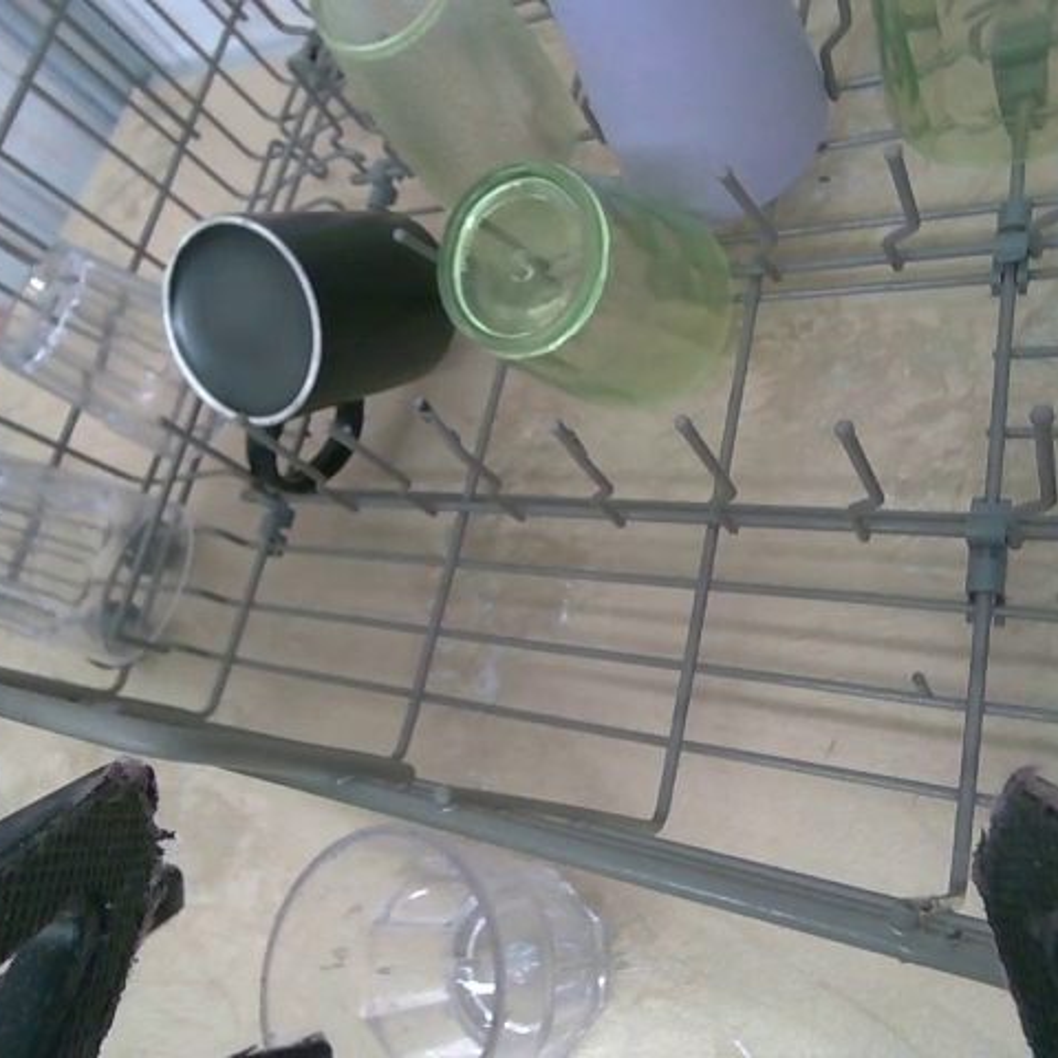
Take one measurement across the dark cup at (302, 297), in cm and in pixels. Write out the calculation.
True span ≈ 7.4 cm
Opposite edges: (283, 213), (327, 406)
Span in the image = √((327 − 283)² + (406 − 213)²) = 198 px
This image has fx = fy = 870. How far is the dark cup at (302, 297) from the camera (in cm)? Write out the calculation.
Distance = focal length × true span / span in the image = 870 × 7.4 / 198 = 32.5 cm
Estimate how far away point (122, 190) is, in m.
0.683
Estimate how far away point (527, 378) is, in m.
0.417
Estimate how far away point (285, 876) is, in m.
0.375
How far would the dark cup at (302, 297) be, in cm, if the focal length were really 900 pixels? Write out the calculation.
Distance = focal length × true span / span in the image = 900 × 7.4 / 198 = 33.6 cm
